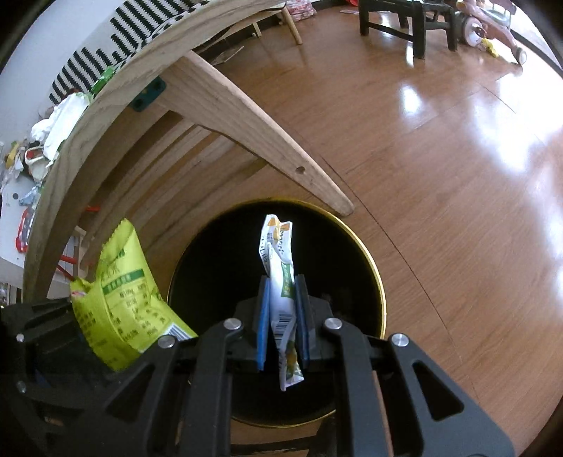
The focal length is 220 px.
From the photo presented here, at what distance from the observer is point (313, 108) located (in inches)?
24.56

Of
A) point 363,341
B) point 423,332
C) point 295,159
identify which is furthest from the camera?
point 423,332

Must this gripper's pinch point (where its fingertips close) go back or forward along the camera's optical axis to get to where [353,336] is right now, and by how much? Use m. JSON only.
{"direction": "back", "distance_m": 0.061}

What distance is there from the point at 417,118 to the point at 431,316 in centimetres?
55.6

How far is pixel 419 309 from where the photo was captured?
14.39 inches

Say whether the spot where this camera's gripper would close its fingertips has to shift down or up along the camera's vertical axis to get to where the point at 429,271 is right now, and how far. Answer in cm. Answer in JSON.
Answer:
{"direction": "down", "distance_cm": 5.1}

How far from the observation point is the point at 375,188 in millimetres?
478

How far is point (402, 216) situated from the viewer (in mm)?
439

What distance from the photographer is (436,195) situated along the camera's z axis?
42.4 cm

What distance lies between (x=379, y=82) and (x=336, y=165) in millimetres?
432

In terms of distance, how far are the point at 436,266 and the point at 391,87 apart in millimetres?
615

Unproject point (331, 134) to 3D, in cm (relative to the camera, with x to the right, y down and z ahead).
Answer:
(14.1, -27.7, 56.7)

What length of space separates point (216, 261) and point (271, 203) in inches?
4.79

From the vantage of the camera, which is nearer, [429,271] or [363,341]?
[363,341]

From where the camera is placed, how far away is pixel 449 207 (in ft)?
1.329

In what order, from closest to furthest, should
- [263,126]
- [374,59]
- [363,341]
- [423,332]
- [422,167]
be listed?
[363,341] → [263,126] → [423,332] → [422,167] → [374,59]

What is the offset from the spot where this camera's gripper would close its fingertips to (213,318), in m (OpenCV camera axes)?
(-0.103, 0.092, 0.160)

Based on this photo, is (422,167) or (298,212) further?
(422,167)

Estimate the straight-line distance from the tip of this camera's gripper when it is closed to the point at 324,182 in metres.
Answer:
0.241

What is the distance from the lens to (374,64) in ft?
2.063

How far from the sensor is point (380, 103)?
0.556m

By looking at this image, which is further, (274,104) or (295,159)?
(274,104)

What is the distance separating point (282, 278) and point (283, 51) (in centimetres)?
120.7

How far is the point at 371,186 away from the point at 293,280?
1.459 ft

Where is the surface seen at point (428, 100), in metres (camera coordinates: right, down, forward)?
(0.495, -0.443, 0.508)

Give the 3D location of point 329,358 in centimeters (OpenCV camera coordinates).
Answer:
(1.6, 4.4, 6.4)

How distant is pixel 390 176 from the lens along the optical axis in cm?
47.7
